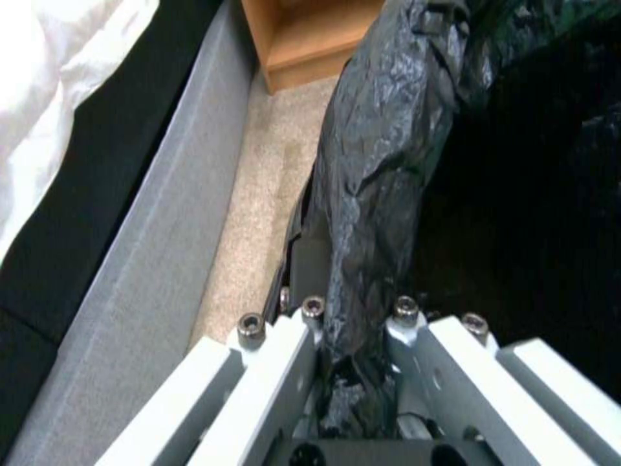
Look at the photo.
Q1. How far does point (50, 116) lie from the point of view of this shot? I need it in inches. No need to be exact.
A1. It's 13 inches away.

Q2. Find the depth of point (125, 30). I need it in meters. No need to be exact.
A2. About 0.46 meters.

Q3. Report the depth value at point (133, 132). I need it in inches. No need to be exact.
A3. Maybe 21 inches.

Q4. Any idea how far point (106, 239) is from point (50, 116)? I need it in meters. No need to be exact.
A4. It's about 0.16 meters.

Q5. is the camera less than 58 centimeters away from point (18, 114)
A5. Yep

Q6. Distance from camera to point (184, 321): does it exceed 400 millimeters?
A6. Yep

